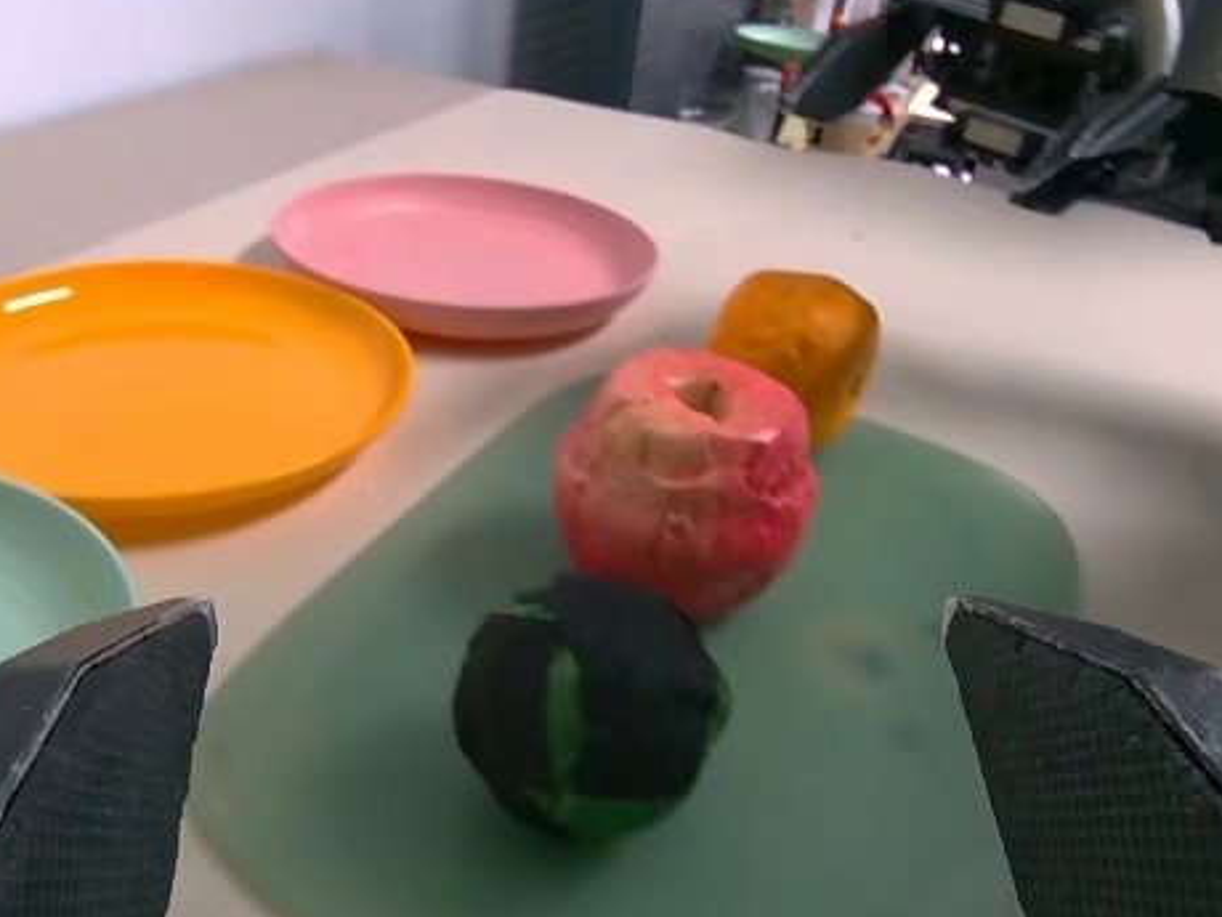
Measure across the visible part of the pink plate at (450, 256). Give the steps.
True span ≈ 18.3 cm
Edges: (278, 242), (651, 273)
Span in the image = √((651 − 278)² + (273 − 242)²) = 374 px
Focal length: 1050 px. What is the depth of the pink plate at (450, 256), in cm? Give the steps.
Depth = focal length × true span / span in the image = 1050 × 18.3 / 374 = 51.4 cm
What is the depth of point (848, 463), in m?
0.40
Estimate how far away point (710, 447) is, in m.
0.27
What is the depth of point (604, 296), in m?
0.47
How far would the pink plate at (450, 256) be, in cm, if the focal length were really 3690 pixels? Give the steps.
Depth = focal length × true span / span in the image = 3690 × 18.3 / 374 = 180.6 cm
